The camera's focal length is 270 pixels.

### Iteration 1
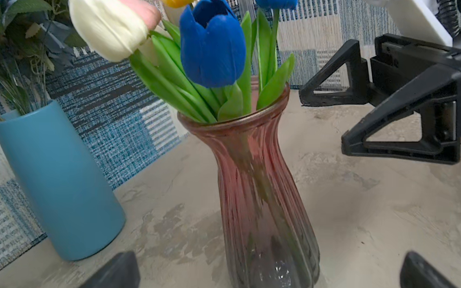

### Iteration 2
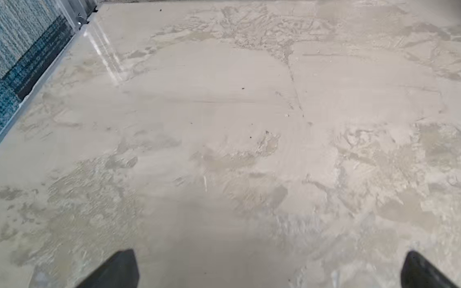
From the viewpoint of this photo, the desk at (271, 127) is 23.4 centimeters away.
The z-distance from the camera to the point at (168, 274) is 18.5 centimeters.
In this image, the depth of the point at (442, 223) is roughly 17.1 centimeters.
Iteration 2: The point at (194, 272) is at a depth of 18.3 centimeters.
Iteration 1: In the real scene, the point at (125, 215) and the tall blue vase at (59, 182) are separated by 13.6 centimeters, point to point.
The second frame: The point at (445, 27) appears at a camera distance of 27.8 centimeters.
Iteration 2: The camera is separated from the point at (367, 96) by 23.8 centimeters.
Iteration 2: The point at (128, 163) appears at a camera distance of 23.6 centimeters.
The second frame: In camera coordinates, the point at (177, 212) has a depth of 20.6 centimeters.
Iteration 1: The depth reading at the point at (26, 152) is 38.9 centimeters.
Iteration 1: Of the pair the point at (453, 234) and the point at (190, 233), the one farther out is the point at (190, 233).
